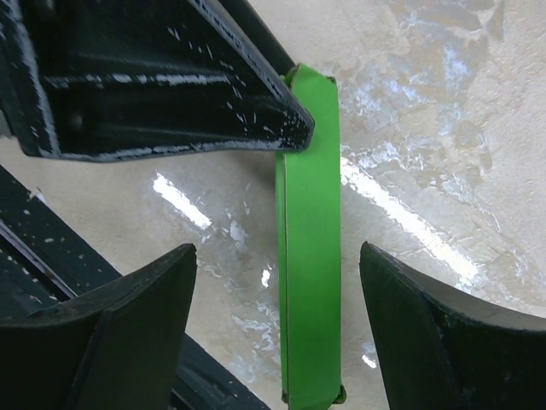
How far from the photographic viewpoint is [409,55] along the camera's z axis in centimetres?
20.8

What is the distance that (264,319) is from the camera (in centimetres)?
21.5

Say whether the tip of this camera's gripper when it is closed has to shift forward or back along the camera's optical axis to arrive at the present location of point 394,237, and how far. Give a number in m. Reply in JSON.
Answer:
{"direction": "forward", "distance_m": 0.058}

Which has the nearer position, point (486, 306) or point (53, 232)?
point (486, 306)

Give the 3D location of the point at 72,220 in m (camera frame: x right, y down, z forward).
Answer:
(-0.142, 0.007, 0.227)

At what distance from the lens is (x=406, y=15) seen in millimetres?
208

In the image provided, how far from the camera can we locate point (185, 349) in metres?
0.22

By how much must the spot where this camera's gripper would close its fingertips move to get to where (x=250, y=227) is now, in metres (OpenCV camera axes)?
(-0.017, -0.007, 0.067)

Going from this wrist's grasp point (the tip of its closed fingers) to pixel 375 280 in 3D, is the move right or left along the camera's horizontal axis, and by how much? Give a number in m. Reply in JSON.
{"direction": "right", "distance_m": 0.037}

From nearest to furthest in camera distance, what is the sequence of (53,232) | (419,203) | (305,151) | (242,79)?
(242,79), (305,151), (419,203), (53,232)

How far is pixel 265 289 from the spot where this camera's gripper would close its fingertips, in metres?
0.07

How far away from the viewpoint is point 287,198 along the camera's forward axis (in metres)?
0.12

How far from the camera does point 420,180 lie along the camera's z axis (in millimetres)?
207

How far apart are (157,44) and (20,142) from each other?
46mm

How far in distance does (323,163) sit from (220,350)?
0.15 meters

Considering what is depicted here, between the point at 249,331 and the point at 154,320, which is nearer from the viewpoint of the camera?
the point at 154,320

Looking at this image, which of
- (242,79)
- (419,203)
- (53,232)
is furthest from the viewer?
(53,232)

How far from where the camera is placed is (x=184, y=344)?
0.22m

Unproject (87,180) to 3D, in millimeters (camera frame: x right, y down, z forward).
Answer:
(-131, -20, 227)

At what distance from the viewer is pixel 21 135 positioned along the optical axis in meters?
0.09

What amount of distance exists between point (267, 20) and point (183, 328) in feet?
0.63

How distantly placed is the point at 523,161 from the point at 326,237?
157 millimetres

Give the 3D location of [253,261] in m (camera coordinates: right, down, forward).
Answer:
(-0.017, 0.033, 0.216)

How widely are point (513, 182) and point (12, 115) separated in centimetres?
24.1

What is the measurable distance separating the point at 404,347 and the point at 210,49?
0.334 feet

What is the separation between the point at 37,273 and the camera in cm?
23.1
